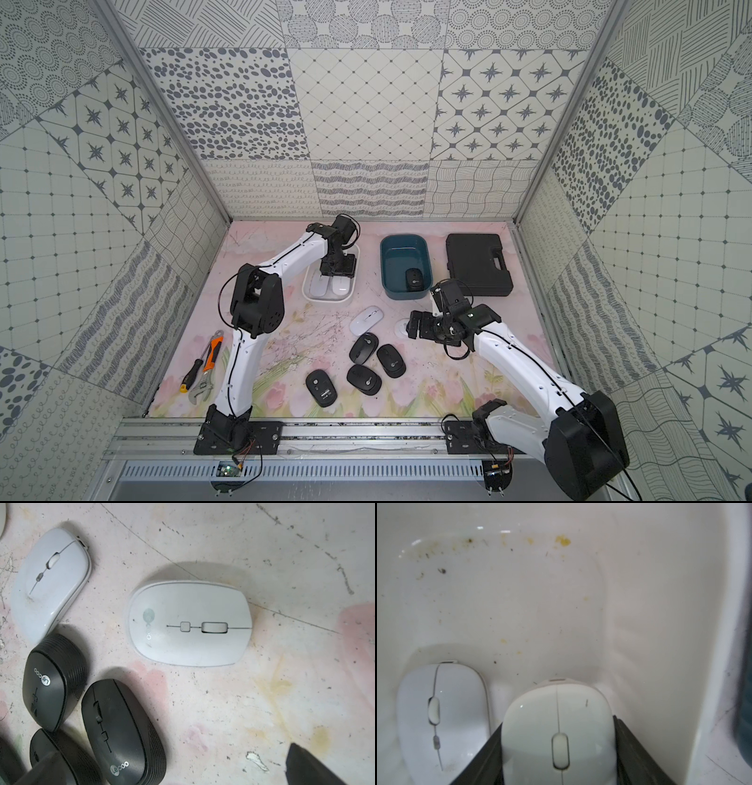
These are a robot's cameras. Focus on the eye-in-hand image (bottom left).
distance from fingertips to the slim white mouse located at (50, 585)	17.4 centimetres
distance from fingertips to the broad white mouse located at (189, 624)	8.3 centimetres
